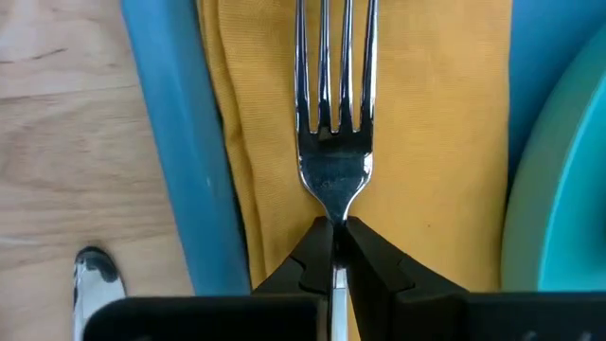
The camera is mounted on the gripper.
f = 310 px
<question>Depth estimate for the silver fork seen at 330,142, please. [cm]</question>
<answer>10.3 cm from the camera.</answer>
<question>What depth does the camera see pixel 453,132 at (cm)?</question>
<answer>I'd estimate 12.3 cm.</answer>
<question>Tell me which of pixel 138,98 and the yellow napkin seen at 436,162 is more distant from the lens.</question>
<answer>The yellow napkin seen at 436,162, it's more distant.</answer>
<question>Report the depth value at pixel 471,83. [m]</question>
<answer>It's 0.122 m away.</answer>
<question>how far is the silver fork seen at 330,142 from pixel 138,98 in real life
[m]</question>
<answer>That's roughly 0.061 m.</answer>
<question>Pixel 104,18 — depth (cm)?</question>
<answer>Roughly 8.6 cm from the viewpoint.</answer>
